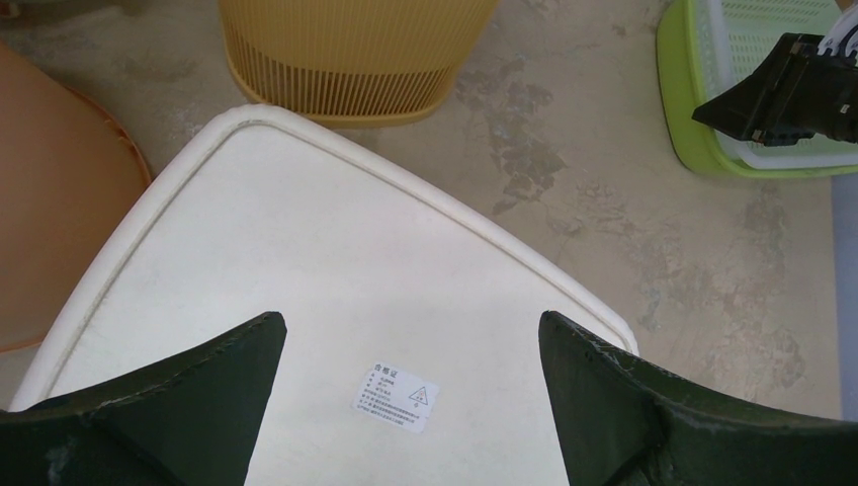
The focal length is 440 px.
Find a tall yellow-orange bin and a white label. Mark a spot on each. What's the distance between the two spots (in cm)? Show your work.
Tall yellow-orange bin: at (352, 61), depth: about 34.5 cm
White label: at (395, 399), depth: about 26.3 cm
Gap in the image plane: about 24.3 cm
Depth gap = 34.5 - 26.3 = 8.2 cm
Distance = sqrt(gap in the image plane^2 + depth gap^2) = sqrt(24.3^2 + 8.2^2) = 25.6 cm
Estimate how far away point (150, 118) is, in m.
0.41
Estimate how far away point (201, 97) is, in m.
0.42
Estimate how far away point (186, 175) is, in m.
0.24
